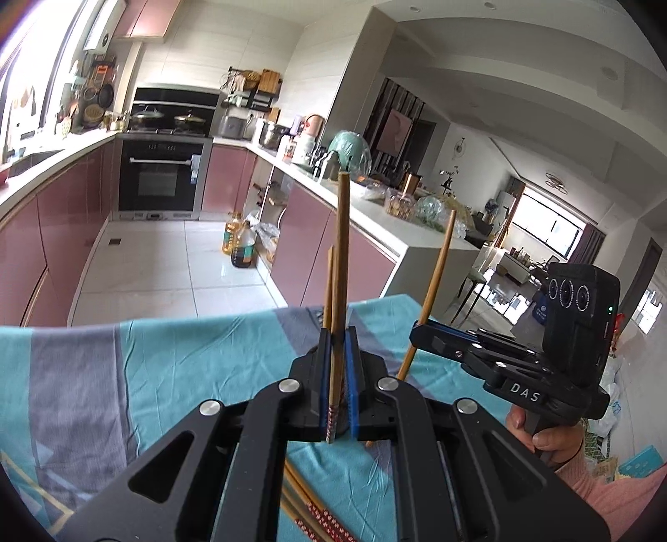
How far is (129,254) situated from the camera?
1.402 m

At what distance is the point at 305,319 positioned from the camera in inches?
16.80

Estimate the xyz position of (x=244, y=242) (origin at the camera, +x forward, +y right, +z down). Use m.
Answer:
(1.707, -0.640, -0.194)

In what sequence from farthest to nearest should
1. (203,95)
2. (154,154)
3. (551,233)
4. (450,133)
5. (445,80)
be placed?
(551,233)
(450,133)
(445,80)
(203,95)
(154,154)

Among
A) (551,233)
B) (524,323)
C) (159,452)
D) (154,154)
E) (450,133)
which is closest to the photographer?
(159,452)

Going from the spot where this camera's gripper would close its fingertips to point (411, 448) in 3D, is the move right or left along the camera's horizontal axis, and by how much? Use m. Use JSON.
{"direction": "right", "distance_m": 0.019}

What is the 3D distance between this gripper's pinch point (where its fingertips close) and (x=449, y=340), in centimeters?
8.7

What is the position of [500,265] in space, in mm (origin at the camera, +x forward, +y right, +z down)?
(4033, 3027, -81)

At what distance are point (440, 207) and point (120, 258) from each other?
2.020m

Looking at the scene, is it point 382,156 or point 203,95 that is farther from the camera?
point 382,156

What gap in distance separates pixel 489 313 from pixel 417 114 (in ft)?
10.641

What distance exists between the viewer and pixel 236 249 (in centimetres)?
173.9

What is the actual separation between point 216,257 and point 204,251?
11.8 cm

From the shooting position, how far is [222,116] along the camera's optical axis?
80.08 inches

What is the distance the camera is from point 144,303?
45.17 inches

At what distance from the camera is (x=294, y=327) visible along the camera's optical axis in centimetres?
40.4

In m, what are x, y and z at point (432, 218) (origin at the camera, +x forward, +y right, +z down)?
(1.124, 0.450, -0.240)

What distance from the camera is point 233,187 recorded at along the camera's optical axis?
2160 millimetres

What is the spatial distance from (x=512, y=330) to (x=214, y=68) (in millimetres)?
4839

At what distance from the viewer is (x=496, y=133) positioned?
3.330 meters

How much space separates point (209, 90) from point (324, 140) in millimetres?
1405

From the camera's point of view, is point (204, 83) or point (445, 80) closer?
point (204, 83)

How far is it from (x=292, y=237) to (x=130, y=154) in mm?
1629

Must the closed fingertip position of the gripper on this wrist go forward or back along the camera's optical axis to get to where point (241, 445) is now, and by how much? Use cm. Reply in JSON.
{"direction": "back", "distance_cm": 7.9}

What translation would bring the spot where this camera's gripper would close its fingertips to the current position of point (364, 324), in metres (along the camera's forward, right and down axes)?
(0.356, 0.055, 0.070)

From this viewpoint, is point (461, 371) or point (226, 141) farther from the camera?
point (226, 141)

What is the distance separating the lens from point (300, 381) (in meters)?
0.080
